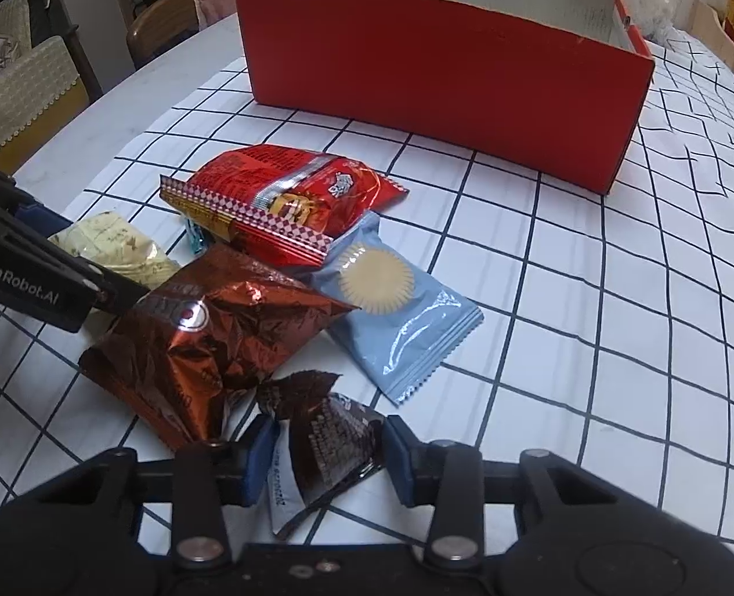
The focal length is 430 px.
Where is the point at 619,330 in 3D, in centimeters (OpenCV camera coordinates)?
(13.1, 1.5, 19.6)

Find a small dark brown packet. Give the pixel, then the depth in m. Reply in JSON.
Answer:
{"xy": [333, 440], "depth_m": 0.120}

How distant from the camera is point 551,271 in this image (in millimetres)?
218

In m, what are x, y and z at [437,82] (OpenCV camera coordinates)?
(0.046, -0.136, 0.246)

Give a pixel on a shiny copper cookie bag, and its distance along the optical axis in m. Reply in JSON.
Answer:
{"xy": [223, 347], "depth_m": 0.142}

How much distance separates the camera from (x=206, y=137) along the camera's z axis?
0.968ft

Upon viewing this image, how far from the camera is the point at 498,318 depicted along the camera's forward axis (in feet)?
0.656

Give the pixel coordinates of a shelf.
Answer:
(718,32)

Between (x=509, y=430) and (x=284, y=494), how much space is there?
97mm

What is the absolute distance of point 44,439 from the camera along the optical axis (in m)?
0.158

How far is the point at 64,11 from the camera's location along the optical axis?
1.209m

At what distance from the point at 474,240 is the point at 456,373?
81mm

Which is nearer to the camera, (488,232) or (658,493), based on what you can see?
(658,493)

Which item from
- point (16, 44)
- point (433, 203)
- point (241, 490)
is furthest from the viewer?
point (16, 44)

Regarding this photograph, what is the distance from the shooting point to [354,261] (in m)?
0.192

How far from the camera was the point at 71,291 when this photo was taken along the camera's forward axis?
121 mm

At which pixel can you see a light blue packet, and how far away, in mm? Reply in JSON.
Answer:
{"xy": [397, 312], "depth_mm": 189}

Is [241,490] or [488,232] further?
[488,232]

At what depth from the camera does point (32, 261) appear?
0.105 meters

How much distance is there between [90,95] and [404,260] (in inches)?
79.00

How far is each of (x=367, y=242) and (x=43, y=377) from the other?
18.3 centimetres
